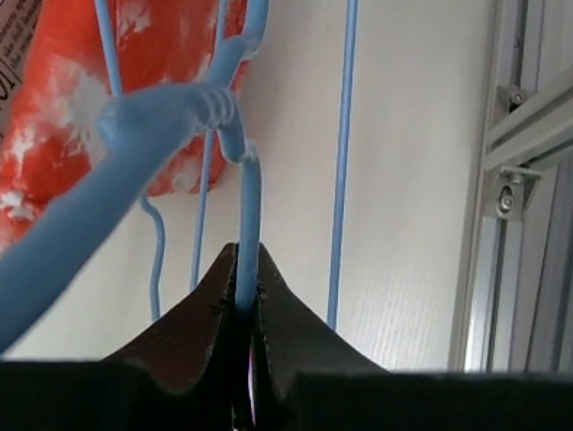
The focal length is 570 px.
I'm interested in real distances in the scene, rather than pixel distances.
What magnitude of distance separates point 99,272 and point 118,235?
4.0cm

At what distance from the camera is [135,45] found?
31.1cm

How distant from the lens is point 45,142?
27.5 cm

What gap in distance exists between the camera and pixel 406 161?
557 millimetres

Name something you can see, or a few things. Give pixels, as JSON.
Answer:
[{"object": "blue hanger", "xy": [155, 119]}]

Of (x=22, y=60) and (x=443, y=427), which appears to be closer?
(x=443, y=427)

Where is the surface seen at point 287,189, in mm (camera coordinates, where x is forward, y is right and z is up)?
(561, 1, 26)

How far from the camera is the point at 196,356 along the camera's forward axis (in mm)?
79

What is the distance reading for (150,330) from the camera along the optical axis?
0.090m

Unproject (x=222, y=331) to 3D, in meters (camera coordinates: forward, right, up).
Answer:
(0.091, -0.010, -0.018)

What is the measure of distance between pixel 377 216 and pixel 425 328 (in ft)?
0.368

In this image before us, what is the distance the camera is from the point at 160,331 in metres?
0.089

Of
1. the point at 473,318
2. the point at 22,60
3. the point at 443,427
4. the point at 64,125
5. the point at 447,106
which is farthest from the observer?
the point at 447,106

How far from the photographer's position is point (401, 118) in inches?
22.05

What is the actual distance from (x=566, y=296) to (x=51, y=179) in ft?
1.565

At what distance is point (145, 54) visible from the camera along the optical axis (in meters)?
0.321

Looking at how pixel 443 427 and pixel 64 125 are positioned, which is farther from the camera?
pixel 64 125

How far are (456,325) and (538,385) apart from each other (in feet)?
1.739
